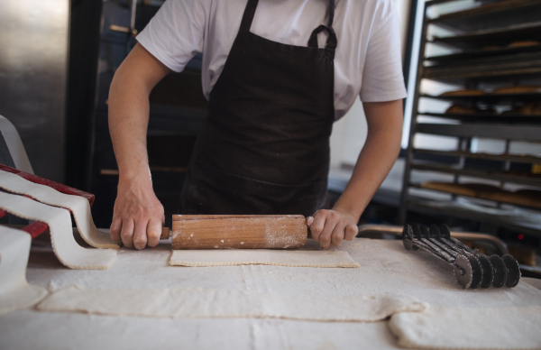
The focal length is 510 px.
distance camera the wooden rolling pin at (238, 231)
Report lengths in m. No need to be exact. It's 0.92 m away.
